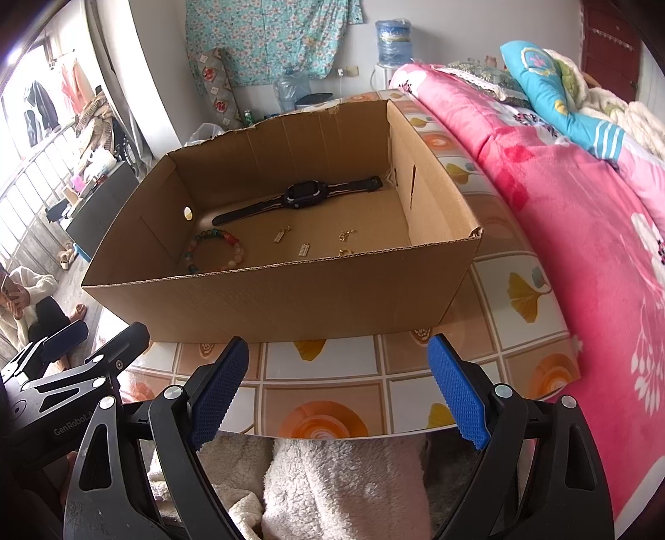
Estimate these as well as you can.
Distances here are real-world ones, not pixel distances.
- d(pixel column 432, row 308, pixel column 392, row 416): 3.4 inches
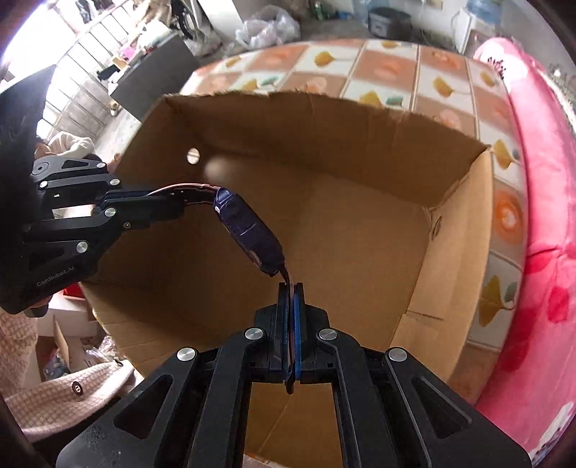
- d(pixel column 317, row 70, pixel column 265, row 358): 13.6 inches
